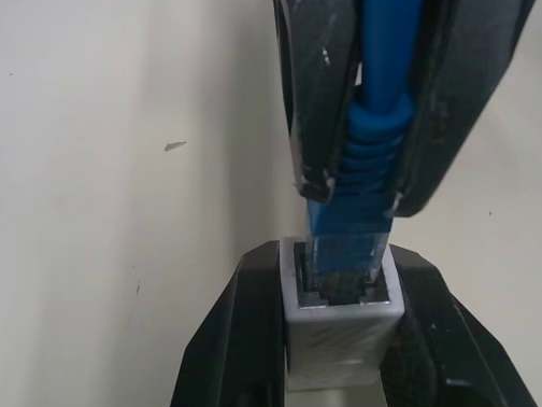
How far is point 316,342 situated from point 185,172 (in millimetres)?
71

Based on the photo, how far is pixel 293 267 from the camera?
0.249 feet

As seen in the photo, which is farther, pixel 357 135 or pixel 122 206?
pixel 122 206

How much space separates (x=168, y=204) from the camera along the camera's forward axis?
0.396 ft

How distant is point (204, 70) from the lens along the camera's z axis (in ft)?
0.497

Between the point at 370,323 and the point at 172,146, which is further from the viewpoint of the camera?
the point at 172,146

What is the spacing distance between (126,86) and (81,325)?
0.271ft

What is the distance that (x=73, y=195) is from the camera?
4.80 inches

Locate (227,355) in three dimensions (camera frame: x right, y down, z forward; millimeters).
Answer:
(-6, 22, 61)

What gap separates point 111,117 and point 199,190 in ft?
0.137

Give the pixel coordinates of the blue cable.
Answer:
(376, 139)

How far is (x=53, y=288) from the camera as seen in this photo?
10.7cm

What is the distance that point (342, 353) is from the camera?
0.252ft

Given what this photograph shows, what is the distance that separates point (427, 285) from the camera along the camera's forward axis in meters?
0.072

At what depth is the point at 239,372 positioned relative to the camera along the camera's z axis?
2.31 inches

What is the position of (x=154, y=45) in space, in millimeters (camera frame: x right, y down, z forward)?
(-43, -58, 159)

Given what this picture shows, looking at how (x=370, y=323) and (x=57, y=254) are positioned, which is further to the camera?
(x=57, y=254)

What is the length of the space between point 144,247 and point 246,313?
5.5 centimetres

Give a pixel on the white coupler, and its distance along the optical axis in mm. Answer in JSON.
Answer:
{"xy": [339, 322], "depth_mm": 69}
